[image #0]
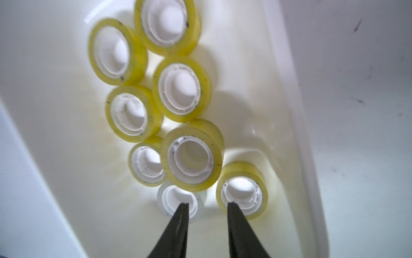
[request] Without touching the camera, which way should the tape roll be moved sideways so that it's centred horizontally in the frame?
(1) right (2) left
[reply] 1
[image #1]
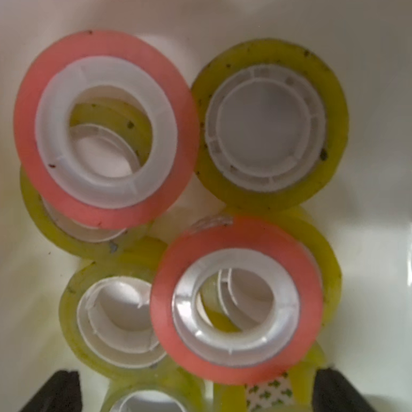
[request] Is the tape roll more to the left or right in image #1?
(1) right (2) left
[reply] 1
